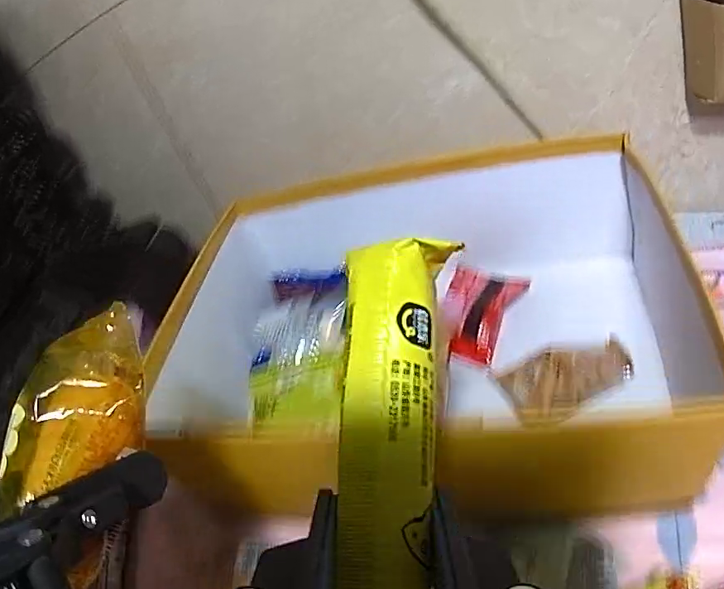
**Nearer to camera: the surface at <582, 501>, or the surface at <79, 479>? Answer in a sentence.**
Of the surface at <582, 501> and the surface at <79, 479>, the one in front from the camera's view is the surface at <79, 479>.

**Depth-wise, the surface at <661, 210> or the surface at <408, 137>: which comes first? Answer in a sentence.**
Between the surface at <661, 210> and the surface at <408, 137>, the one that comes first in depth is the surface at <661, 210>.

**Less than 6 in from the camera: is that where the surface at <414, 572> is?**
Yes.

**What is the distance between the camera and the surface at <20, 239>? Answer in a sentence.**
Relative to the camera, the surface at <20, 239> sits at a depth of 19.2 in.

